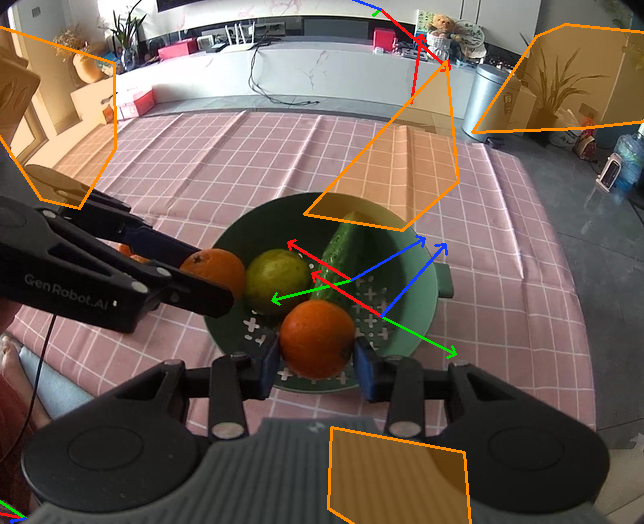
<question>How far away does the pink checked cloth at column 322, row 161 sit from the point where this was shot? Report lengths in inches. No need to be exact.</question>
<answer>18</answer>
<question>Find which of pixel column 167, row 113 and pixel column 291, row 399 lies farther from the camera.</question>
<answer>pixel column 167, row 113</answer>
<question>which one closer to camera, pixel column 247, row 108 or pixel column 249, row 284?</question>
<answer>pixel column 249, row 284</answer>
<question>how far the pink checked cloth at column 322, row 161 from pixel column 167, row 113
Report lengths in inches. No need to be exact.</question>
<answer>66</answer>
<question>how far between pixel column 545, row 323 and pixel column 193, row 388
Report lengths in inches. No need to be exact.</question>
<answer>15</answer>
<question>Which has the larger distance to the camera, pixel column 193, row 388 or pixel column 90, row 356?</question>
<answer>pixel column 90, row 356</answer>
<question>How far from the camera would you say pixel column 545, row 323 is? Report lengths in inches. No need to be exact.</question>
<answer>11</answer>
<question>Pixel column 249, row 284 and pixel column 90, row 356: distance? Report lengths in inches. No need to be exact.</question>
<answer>9</answer>
